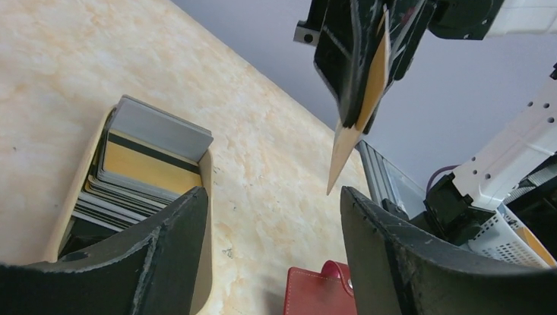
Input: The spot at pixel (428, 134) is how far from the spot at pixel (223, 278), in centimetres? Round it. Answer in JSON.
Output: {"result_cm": 69}
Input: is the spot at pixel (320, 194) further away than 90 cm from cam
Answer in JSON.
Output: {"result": false}
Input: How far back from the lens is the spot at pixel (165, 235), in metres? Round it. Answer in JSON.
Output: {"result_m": 0.09}
